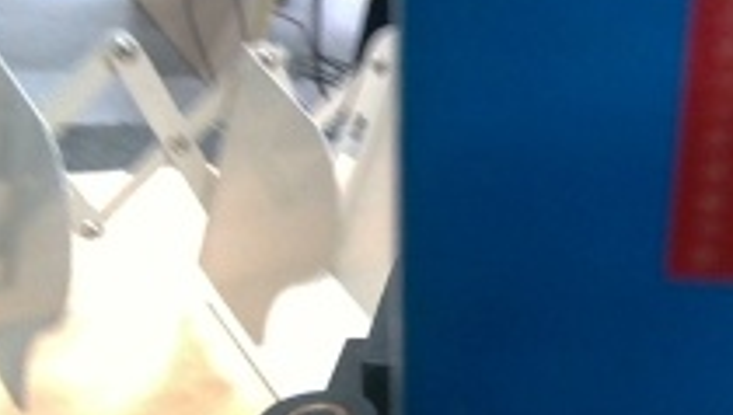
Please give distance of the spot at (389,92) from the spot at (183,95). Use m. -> 1.55 meters
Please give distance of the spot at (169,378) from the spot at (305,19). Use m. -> 1.81 meters
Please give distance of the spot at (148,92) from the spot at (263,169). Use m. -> 0.06 meters
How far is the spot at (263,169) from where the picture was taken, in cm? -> 38 centimeters
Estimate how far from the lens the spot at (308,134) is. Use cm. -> 34 centimeters
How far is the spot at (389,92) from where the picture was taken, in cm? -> 44 centimeters
